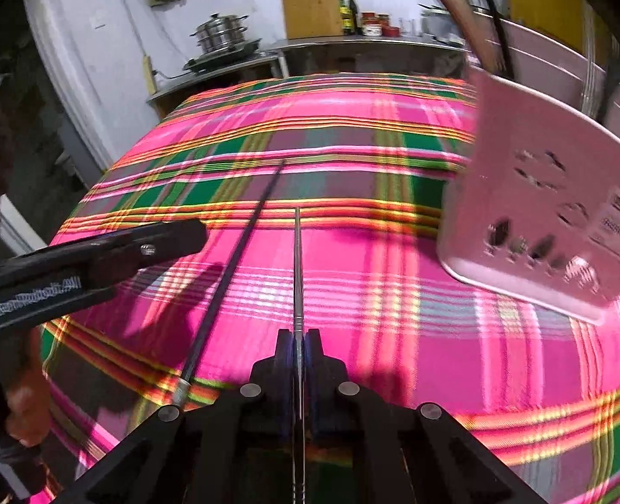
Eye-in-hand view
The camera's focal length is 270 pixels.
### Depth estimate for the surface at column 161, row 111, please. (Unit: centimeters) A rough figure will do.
114

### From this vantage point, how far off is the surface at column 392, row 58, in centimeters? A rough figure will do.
111

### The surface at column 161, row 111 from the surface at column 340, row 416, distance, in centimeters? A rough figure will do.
159

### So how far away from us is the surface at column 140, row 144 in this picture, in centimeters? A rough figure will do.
39

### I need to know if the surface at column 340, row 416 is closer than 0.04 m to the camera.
No.

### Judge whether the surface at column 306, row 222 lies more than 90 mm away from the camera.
Yes.

